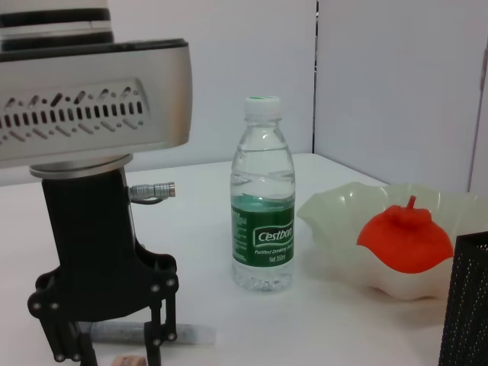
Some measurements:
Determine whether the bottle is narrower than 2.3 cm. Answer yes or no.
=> no
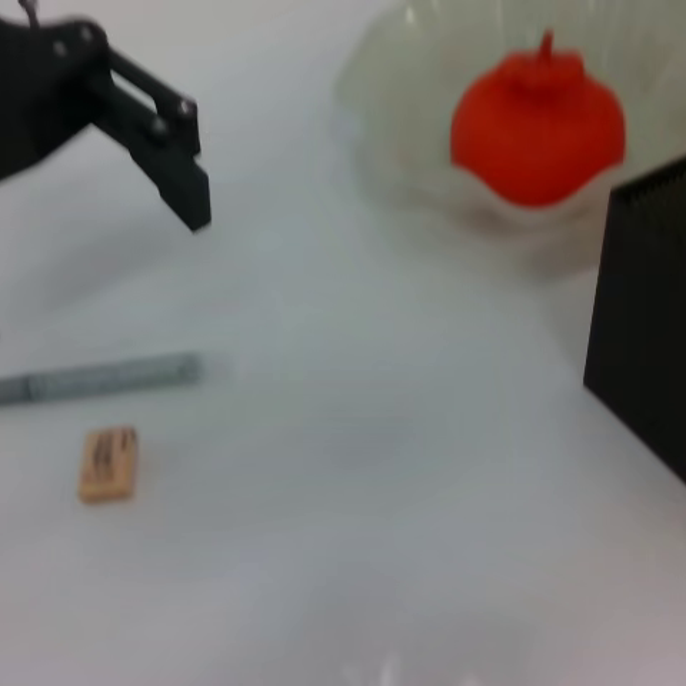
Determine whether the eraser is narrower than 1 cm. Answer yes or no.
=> no
